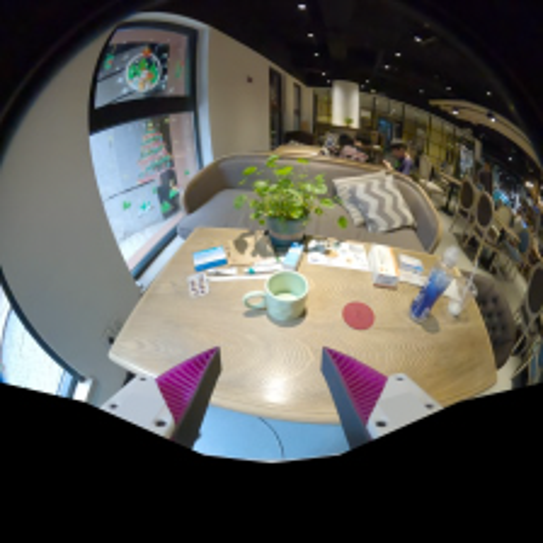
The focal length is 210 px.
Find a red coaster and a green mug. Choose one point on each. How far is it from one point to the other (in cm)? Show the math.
Red coaster: at (357, 316), depth ≈ 51.4 cm
Green mug: at (292, 292), depth ≈ 56.0 cm
Offset across the image ≈ 18.1 cm
Depth offset = 56.0 − 51.4 = 4.6 cm
Straight-line distance = √(offset across the image² + depth offset²) = √(18.1² + 4.6²) = 18.7 cm
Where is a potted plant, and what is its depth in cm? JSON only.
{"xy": [284, 199], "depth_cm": 61.1}
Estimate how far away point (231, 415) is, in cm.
92.5
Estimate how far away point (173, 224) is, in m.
1.59
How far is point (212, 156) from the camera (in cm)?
172.6
